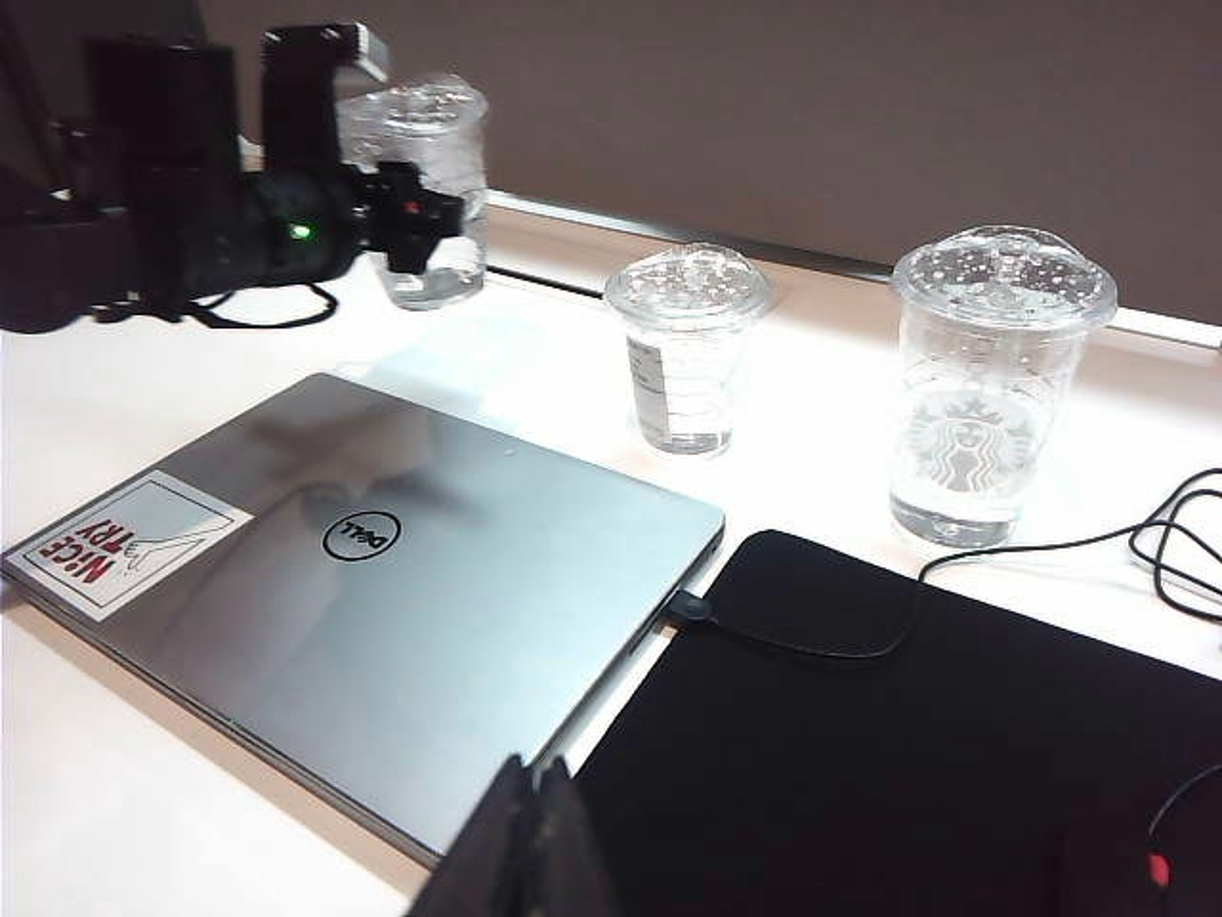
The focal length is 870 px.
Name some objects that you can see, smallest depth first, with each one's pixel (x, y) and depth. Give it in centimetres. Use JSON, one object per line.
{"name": "black computer mouse", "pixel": [1137, 854], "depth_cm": 30.1}
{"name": "black mouse pad", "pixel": [957, 770], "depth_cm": 35.0}
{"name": "clear plastic cup", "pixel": [997, 319], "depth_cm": 37.7}
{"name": "silver Dell laptop", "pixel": [386, 600], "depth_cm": 42.3}
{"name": "clear plastic cup", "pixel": [688, 312], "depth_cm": 47.9}

